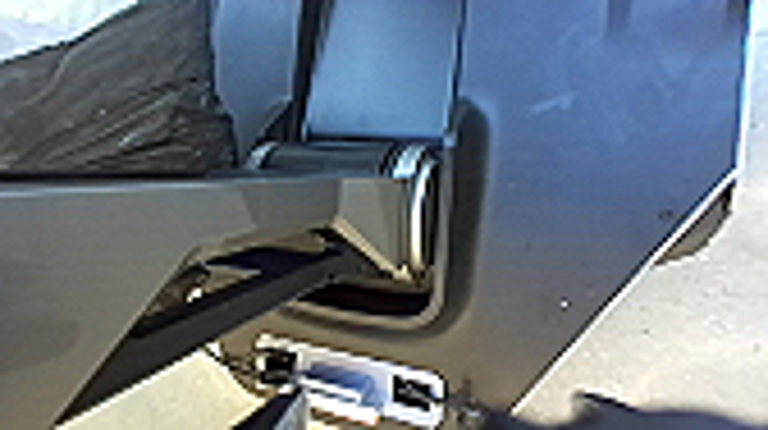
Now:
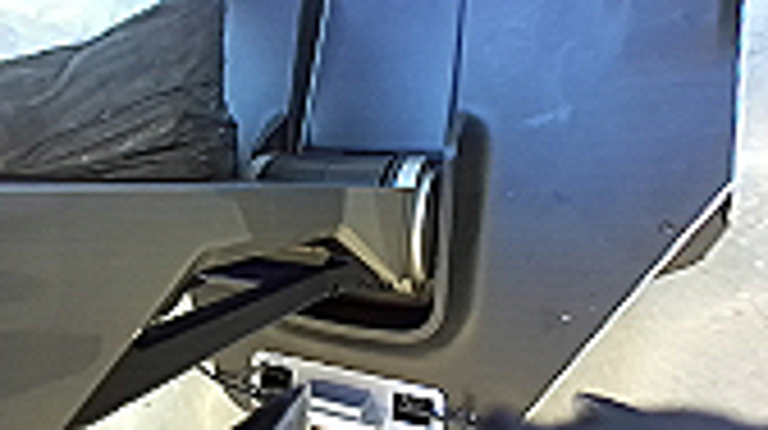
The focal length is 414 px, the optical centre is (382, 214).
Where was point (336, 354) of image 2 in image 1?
[339, 340]
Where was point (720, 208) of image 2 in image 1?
[721, 195]
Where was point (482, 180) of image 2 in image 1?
[478, 169]
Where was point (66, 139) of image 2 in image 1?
[64, 139]
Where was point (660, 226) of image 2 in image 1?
[660, 214]
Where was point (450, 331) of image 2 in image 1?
[449, 317]
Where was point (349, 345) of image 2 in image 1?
[352, 331]
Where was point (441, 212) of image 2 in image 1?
[441, 199]
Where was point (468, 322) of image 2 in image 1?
[467, 310]
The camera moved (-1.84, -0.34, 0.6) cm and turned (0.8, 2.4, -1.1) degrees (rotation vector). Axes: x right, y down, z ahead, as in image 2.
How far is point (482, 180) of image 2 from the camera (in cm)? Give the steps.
Match in image 1: (478, 169)
Lens distortion: small
Corrected for the turn = (478, 169) rotated by (-0.8, -2.4, 1.1) degrees = (461, 177)
Disparity in x = 461 − 482 = -21 px
Pixels from centre = 461 − 382 = 79 px
Depth = (focal length × move right − pixels from centre × move ahead) ÷ disparity = (414 × (-1.84) − 79 × 0.6) ÷ (-21) = (-761.76 − 47.4) ÷ (-21) = -809.16 ÷ (-21) = 38.5 cm
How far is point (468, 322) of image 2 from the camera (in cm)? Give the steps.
Match in image 1: (467, 310)
Lens distortion: small
Corrected for the turn = (467, 310) rotated by (-0.8, -2.4, 1.1) degrees = (447, 317)
Disparity in x = 447 − 468 = -21 px
Pixels from centre = 447 − 382 = 65 px
Depth = (focal length × move right − pixels from centre × move ahead) ÷ disparity = (414 × (-1.84) − 65 × 0.6) ÷ (-21) = (-761.76 − 39) ÷ (-21) = -800.76 ÷ (-21) = 38.1 cm
